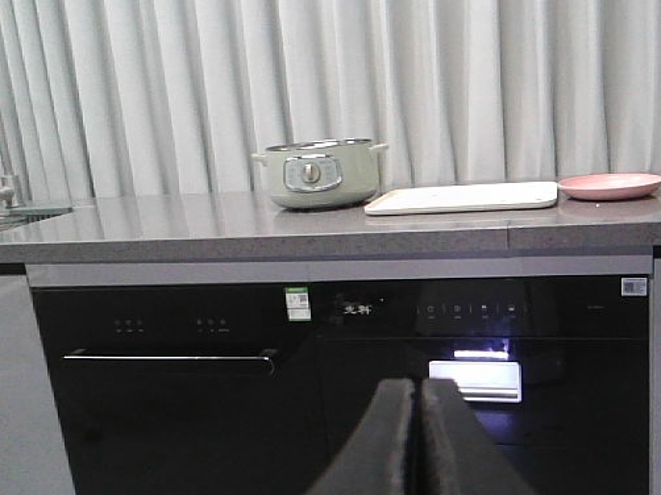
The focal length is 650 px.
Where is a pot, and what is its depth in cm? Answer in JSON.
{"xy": [327, 173], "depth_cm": 136.4}
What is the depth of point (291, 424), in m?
1.285
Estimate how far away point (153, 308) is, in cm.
128.0
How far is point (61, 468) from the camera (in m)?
1.431
